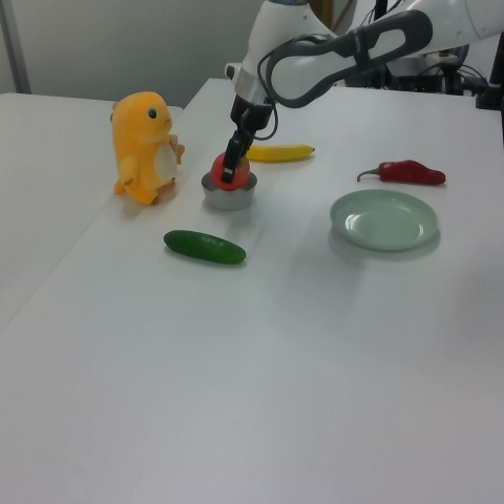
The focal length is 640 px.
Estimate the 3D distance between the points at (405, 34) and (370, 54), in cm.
5.6
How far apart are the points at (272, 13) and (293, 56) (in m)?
0.12
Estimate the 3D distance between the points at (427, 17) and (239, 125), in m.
0.39
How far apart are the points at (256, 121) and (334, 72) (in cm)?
22.7
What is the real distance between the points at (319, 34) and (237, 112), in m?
0.20
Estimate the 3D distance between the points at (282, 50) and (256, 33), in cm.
10.9
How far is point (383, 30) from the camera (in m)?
0.94
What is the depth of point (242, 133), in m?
1.22
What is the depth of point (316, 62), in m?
0.99
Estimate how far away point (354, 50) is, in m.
0.97
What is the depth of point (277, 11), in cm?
107.2
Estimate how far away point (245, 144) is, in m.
1.24
